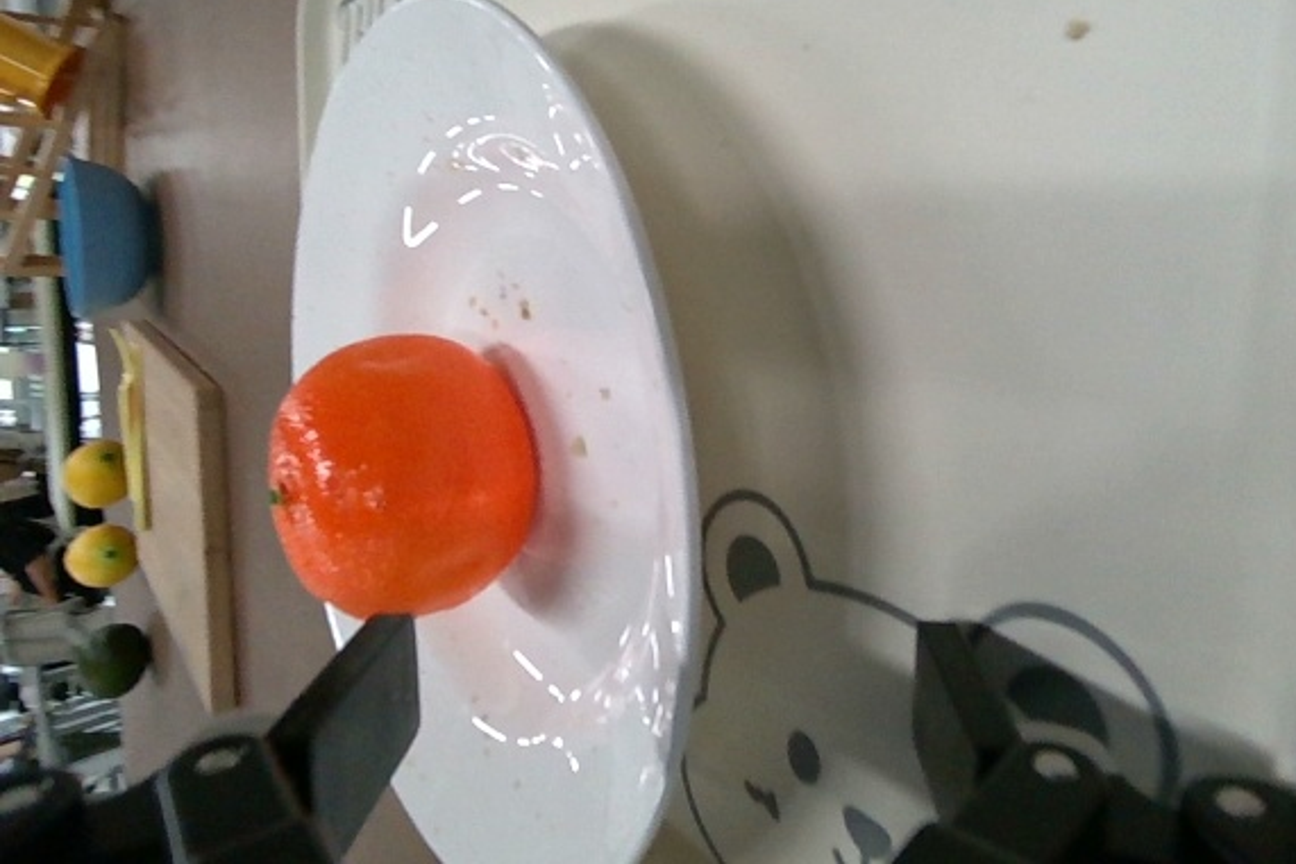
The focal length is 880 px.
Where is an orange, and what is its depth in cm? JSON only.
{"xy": [400, 454], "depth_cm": 20.9}
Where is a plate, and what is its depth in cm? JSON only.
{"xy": [466, 196], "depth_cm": 23.4}
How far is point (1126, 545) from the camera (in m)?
0.12
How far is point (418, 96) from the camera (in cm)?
22.5
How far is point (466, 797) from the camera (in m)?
0.24
